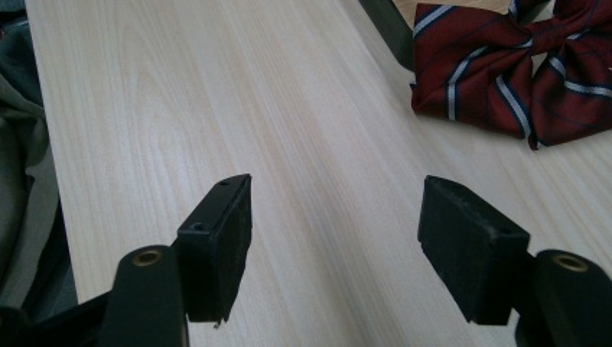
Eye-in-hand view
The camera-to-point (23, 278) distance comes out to 24.0 centimeters.
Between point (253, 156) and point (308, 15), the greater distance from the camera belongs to point (308, 15).
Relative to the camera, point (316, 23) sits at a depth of 22.0 centimeters.
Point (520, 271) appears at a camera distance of 6.7 centimeters.
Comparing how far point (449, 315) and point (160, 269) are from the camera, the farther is point (449, 315).
